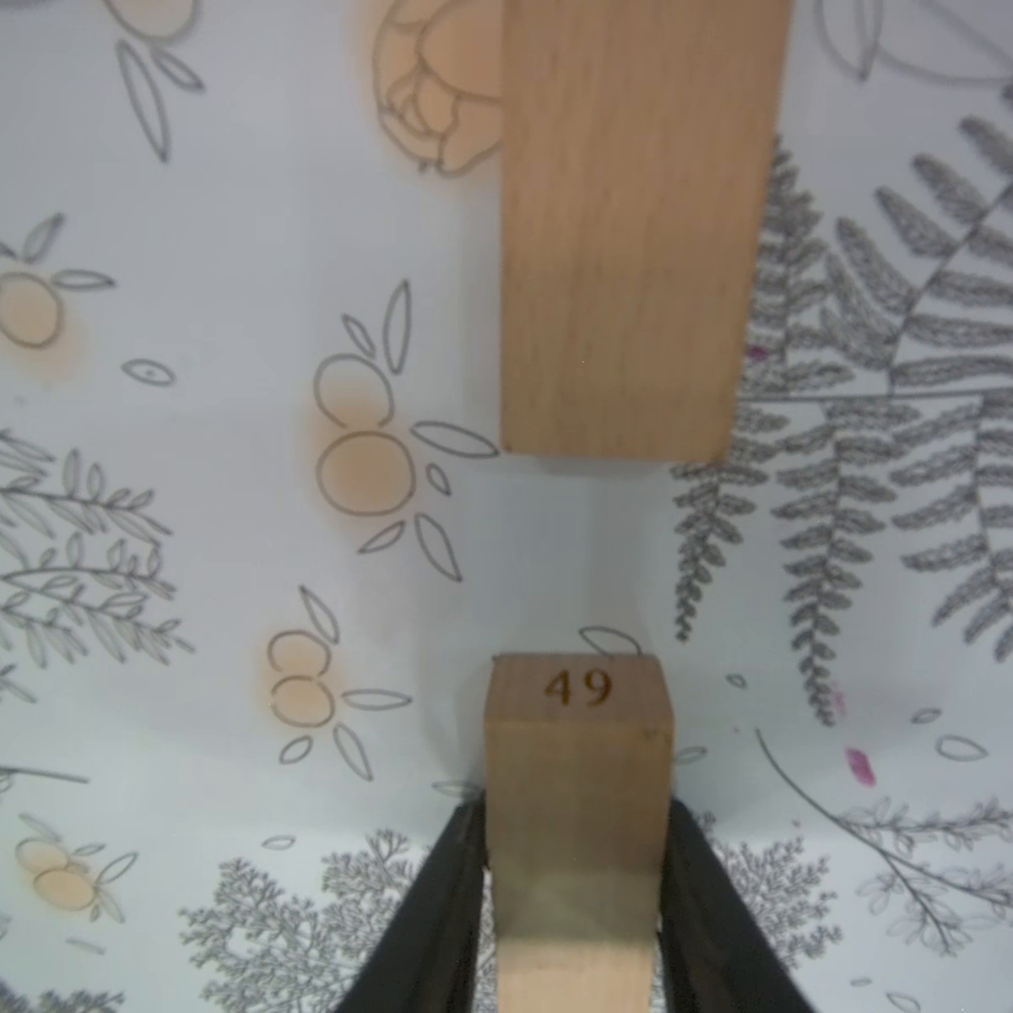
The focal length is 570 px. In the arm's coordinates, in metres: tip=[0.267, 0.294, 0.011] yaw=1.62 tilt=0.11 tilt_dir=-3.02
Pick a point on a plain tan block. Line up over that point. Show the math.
Plain tan block: at (577, 744)
Where the gripper would land: (565, 833)
Error right in the picture ≈ 0.001 m
Error up in the picture ≈ 0.029 m
Picture right, in the arm's axes = (cos(yaw), sin(yaw)) = (cos(1.62), sin(1.62)) = (-0.049, 0.999)
Picture up, in the arm's axes = (-sin(yaw), cos(yaw)) = (-0.999, -0.049)
Move = error right × picture right + error up × picture up = 0.001 × (-0.049, 0.999) + 0.029 × (-0.999, -0.049) = (-0.029, 0.000) m
Target = tip + move = (0.267, 0.294) + (-0.029, 0.000) = (0.238, 0.294) m
Length of the move = √((-0.029)² + 0.000²) = 0.029 m
Lined up to begin with (within 0.02 m)? 0.029 ≥ 0.02, so no
